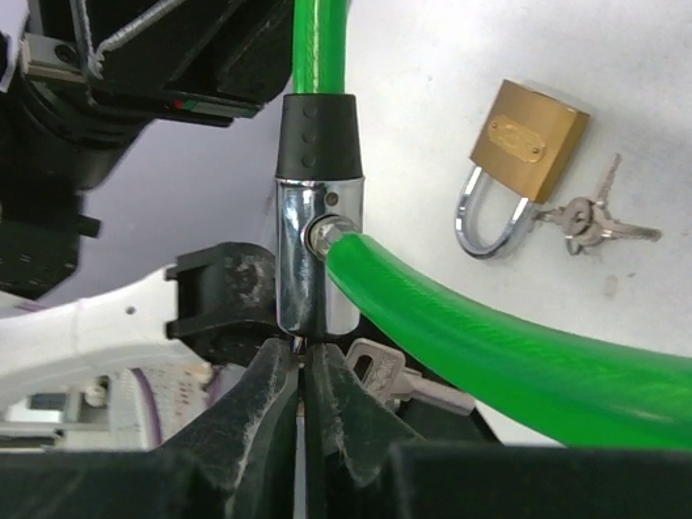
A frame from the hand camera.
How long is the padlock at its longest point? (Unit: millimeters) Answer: 100 mm
